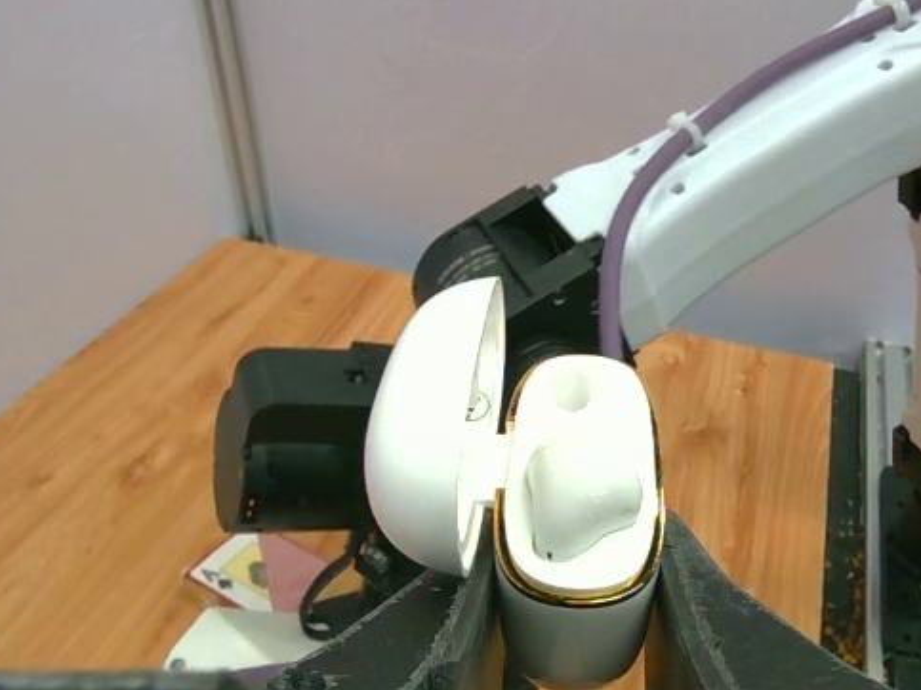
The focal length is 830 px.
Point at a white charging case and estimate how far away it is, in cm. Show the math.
Position in the image: (563, 473)
Endpoints: (397, 344), (649, 591)
Apparent span = sqrt((649 - 397)^2 + (591 - 344)^2) = 353 px
Actual span: about 4.6 cm
Depth = focal length * actual span / apparent span = 830 * 4.6 / 353 = 10.8 cm
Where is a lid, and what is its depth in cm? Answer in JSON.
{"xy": [433, 446], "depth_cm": 9.8}
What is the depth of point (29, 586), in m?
0.577
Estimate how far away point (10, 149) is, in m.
0.663
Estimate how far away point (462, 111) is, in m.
0.856
